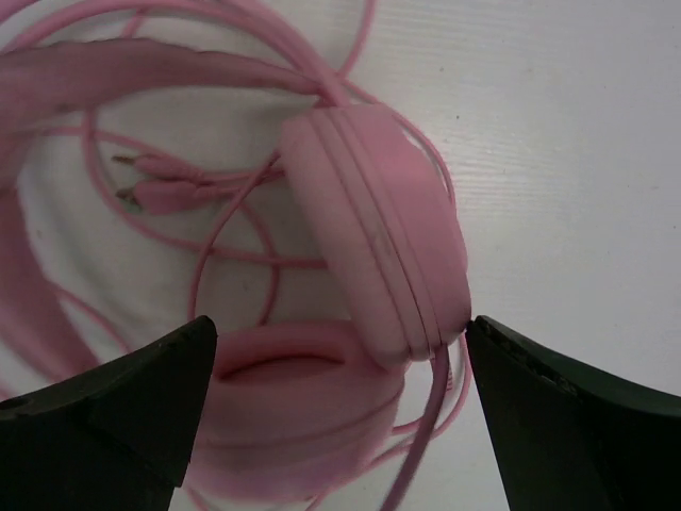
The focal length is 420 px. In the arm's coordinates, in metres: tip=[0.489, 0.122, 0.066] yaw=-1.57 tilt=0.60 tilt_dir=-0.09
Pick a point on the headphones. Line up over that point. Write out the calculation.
Headphones: pixel (303, 396)
Spot straight below the gripper: (332, 265)
Error right in the image ~ -0.014 m
Error up in the image ~ -0.032 m
Image right, in the arm's axes = (cos(yaw), sin(yaw)) = (cos(-1.57), sin(-1.57)) = (0.001, -1.000)
Image up, in the arm's axes = (-sin(yaw), cos(yaw)) = (1.000, 0.001)
Move = error right * image right + error up * image up = -0.014 * (0.001, -1.000) + (-0.032) * (1.000, 0.001) = (-0.032, 0.014) m
Goal = tip + move = (0.489, 0.122) + (-0.032, 0.014) = (0.457, 0.136) m
Length of the move = sqrt((-0.032)**2 + 0.014**2) = 0.035 m
Lined up before the move (within 0.02 m)? 0.035 >= 0.02, so no
